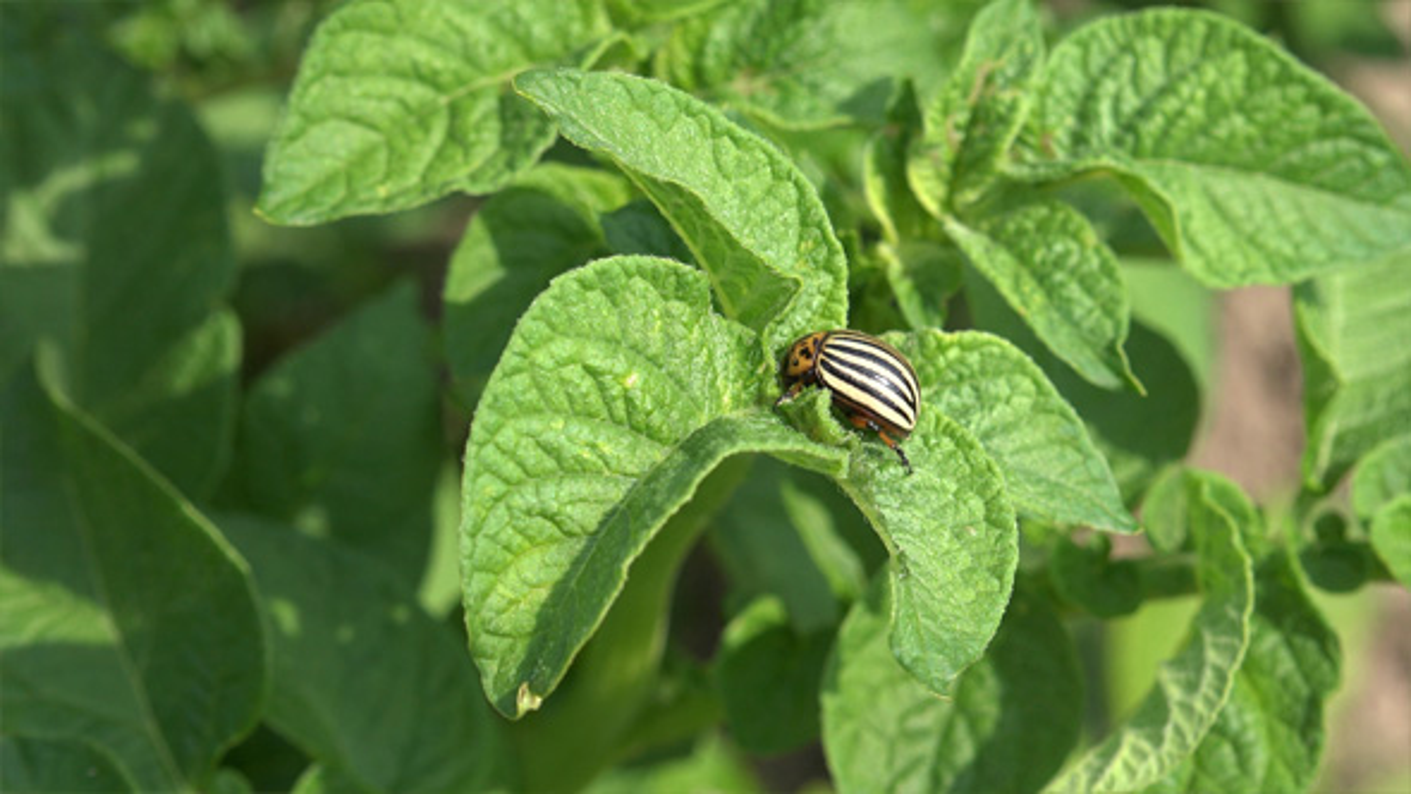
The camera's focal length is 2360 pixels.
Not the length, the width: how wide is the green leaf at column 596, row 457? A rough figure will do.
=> Around 25 millimetres.
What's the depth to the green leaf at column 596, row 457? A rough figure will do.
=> Around 166 millimetres.
